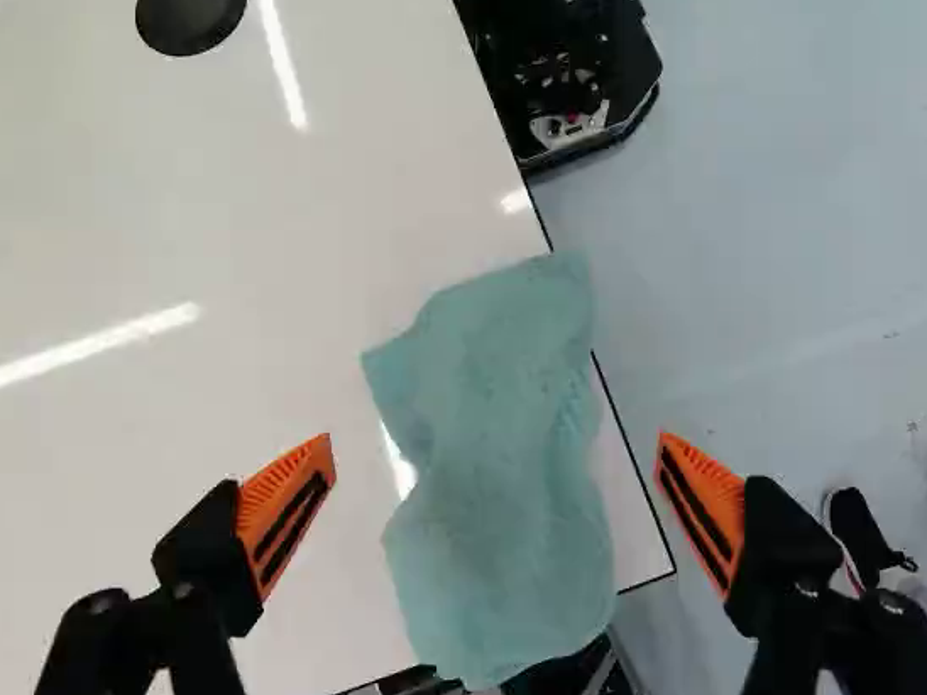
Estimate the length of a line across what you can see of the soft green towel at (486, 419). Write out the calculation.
Actual size ≈ 22.7 cm
Edges: (471, 281), (516, 672)
Size in pixels = √((516 − 471)² + (672 − 281)²) = 394 px
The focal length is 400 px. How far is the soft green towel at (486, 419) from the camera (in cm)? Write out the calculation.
Depth = focal length × actual size / size in pixels = 400 × 22.7 / 394 = 23.0 cm
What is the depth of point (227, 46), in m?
0.29
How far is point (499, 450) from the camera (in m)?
0.22
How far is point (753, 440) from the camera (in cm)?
102.2
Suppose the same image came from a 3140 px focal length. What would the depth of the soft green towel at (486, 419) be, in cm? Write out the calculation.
Depth = focal length × actual size / size in pixels = 3140 × 22.7 / 394 = 180.9 cm
